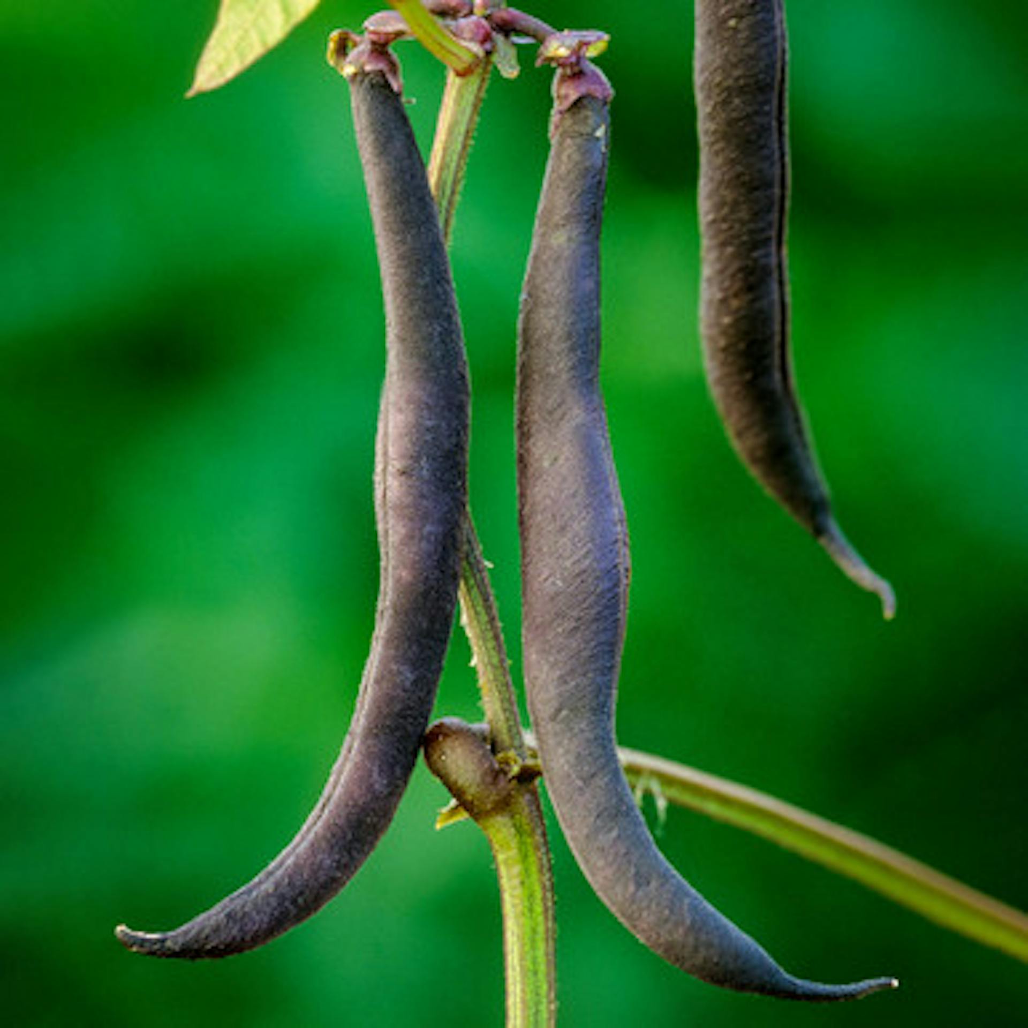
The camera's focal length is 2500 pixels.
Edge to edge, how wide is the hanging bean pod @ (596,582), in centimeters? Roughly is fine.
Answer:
Approx. 1 cm.
